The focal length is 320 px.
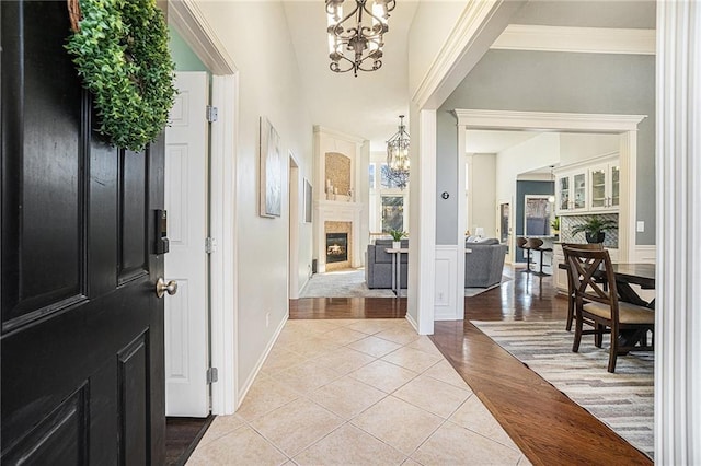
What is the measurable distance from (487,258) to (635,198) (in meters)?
2.28

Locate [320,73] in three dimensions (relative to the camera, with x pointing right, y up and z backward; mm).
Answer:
(-484, 2563, -5141)

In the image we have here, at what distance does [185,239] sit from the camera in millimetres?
1859

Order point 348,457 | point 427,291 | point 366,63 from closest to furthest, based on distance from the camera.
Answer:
point 348,457, point 427,291, point 366,63

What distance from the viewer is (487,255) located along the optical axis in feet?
19.2

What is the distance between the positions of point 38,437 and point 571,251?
3342 mm

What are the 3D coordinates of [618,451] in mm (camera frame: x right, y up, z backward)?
(1352, -1103, -1613)

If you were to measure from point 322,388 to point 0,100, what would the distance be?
2.16 metres

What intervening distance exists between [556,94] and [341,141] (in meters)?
5.19

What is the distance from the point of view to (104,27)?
660 millimetres

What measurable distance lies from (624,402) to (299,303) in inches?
142

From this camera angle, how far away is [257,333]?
2.51m

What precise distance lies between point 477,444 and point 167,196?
2.15 m

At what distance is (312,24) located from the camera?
12.7 feet

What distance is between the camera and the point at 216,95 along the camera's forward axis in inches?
75.0

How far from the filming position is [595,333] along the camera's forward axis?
113 inches

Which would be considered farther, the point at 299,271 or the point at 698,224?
the point at 299,271

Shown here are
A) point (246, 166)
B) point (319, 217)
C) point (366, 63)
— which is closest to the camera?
point (246, 166)

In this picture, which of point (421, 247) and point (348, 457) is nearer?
point (348, 457)

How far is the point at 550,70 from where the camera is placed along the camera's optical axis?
397 cm

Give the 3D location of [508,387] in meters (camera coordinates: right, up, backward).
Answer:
(1.12, -1.09, -2.25)

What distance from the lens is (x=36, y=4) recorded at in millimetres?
610

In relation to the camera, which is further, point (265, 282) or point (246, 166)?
point (265, 282)
